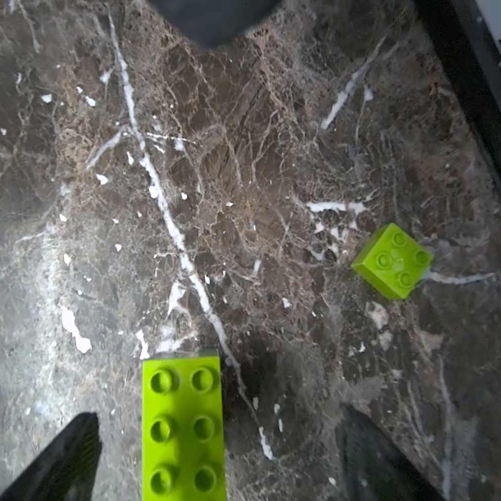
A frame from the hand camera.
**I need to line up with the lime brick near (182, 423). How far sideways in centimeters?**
1.4 cm left.

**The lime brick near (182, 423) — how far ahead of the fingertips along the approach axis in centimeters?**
2.2 cm.

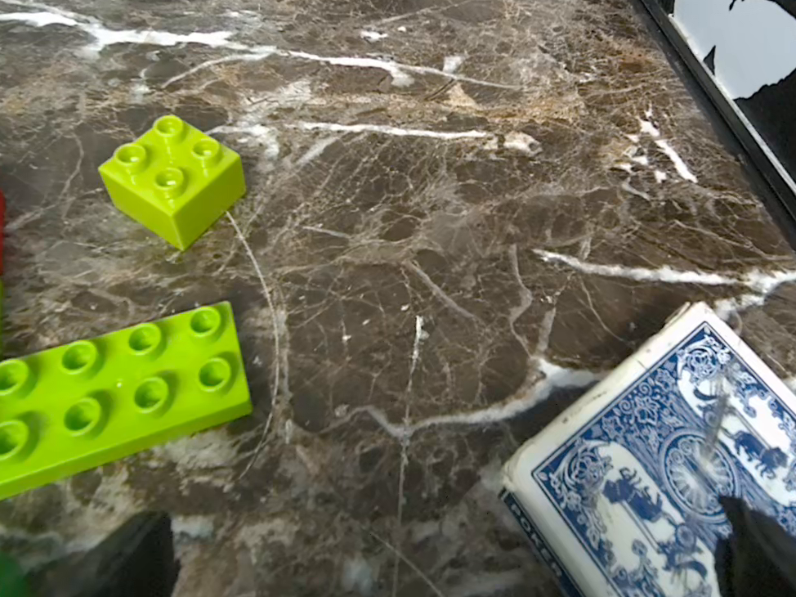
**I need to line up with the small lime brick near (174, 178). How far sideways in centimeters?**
9.0 cm left.

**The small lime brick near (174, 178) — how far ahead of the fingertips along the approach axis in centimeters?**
10.5 cm.

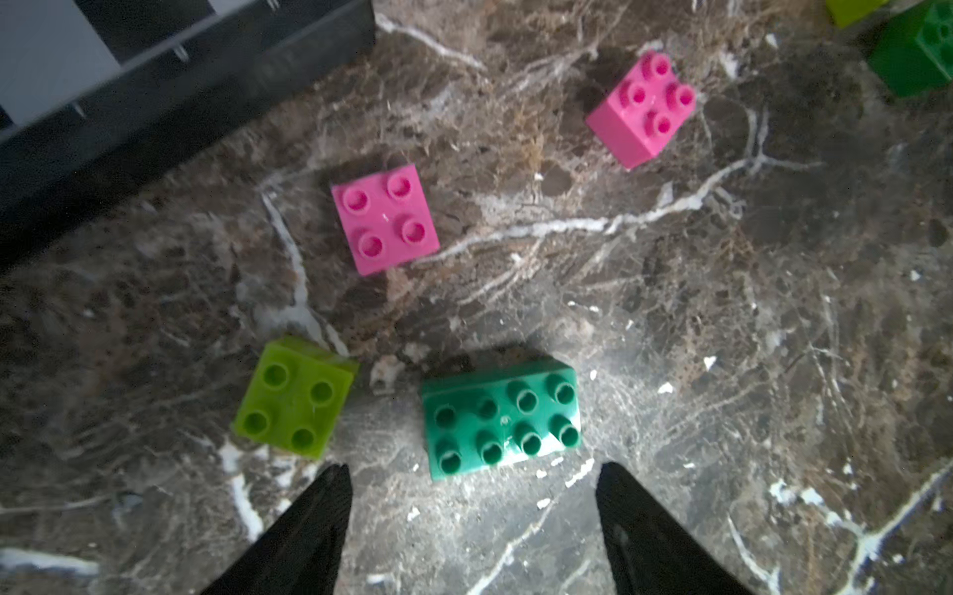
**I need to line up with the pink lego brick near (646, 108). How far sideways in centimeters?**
7.7 cm right.

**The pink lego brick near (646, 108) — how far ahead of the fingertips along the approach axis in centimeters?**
9.9 cm.

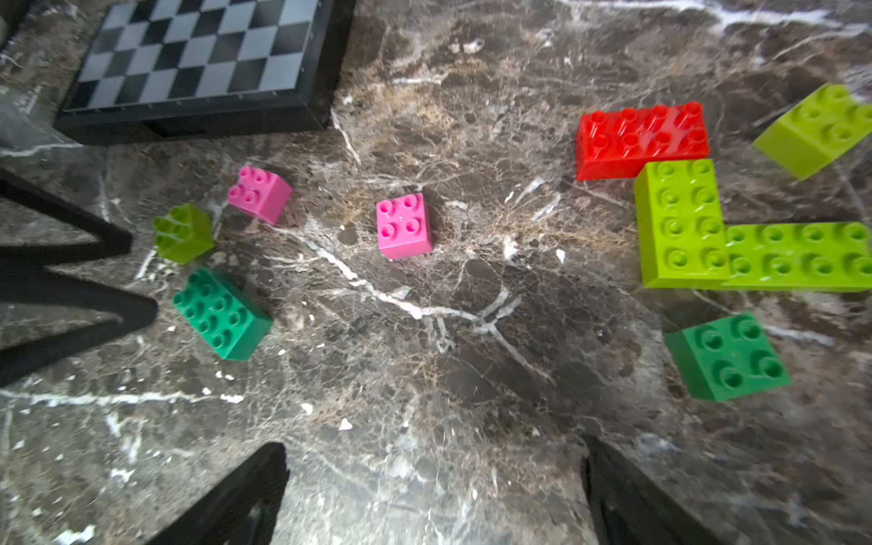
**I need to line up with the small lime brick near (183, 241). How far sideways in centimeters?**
19.0 cm left.

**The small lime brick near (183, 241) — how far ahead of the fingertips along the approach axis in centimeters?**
15.4 cm.

